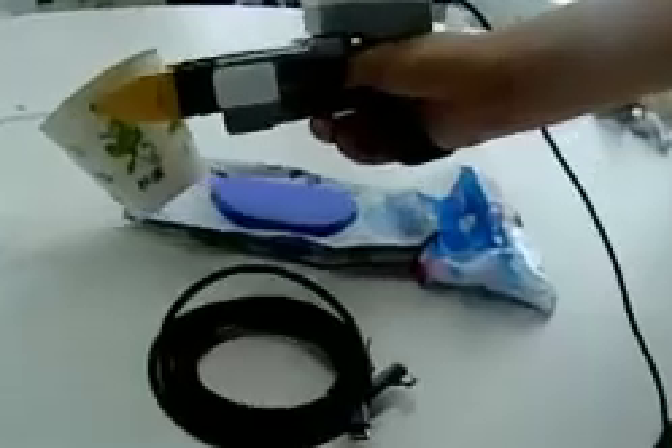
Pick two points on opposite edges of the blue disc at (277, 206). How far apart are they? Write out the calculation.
Physical size: about 10.6 cm
Edge pixels: (214, 206), (354, 206)
Size in pixels = 354 - 214 = 140 px
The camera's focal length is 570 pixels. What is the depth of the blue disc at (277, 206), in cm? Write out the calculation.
Distance from the camera = focal length * physical size / size in pixels = 570 * 10.6 / 140 = 43.2 cm
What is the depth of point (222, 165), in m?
0.457
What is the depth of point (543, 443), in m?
0.268
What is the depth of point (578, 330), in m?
0.357
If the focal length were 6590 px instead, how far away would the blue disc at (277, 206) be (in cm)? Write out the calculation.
Distance from the camera = focal length * physical size / size in pixels = 6590 * 10.6 / 140 = 499.0 cm
